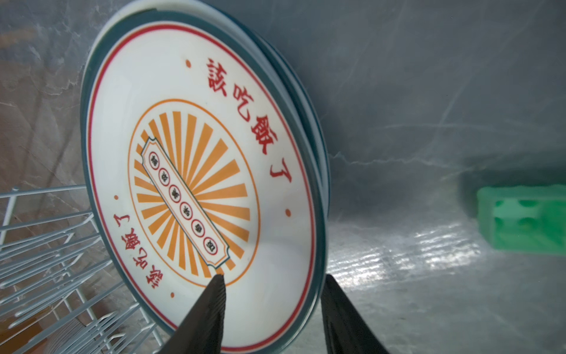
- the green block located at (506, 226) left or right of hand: Right
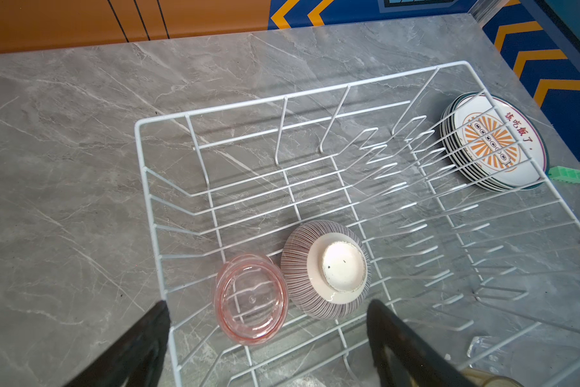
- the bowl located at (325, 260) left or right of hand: Right
